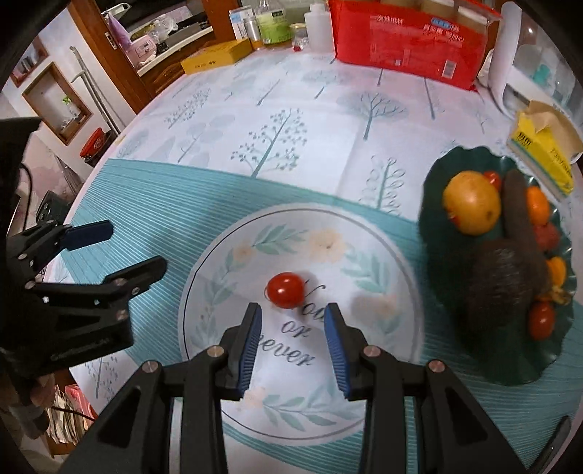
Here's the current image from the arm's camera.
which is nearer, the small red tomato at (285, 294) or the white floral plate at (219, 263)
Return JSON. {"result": "small red tomato"}
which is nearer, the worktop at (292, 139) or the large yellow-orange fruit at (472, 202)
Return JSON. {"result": "large yellow-orange fruit"}
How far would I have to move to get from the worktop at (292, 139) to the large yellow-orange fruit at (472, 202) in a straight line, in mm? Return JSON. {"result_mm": 195}
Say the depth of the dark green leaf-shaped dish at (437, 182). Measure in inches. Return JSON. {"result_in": 6.1}
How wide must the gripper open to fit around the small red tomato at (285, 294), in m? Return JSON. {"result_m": 0.028}
